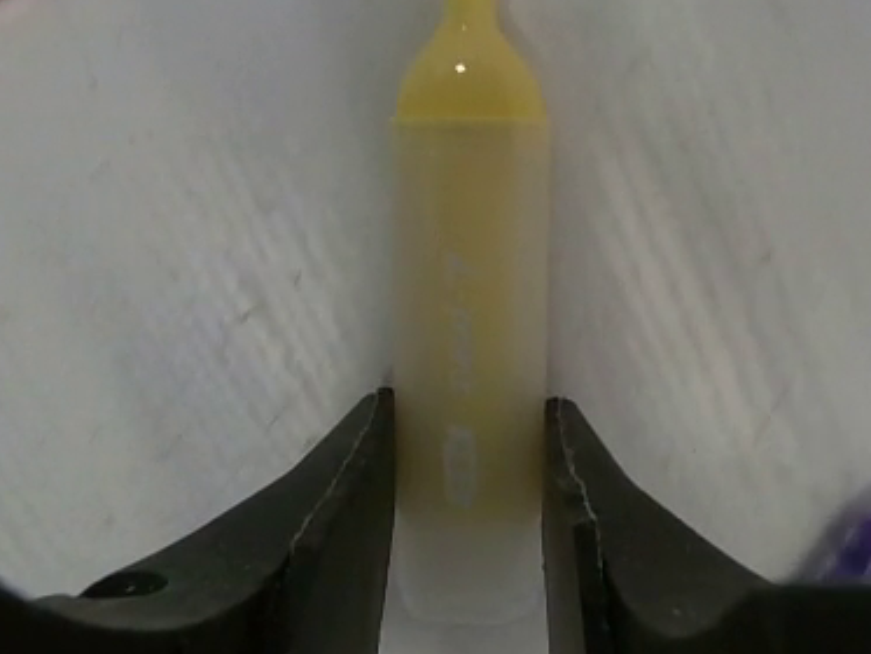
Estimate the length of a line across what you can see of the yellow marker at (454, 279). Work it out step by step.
Physical span ≈ 2.3 cm
Endpoints: (398, 279), (545, 279)
Span in pixels = 545 − 398 = 147 px
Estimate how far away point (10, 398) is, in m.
0.150
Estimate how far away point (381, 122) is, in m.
0.141
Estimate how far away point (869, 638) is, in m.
0.034
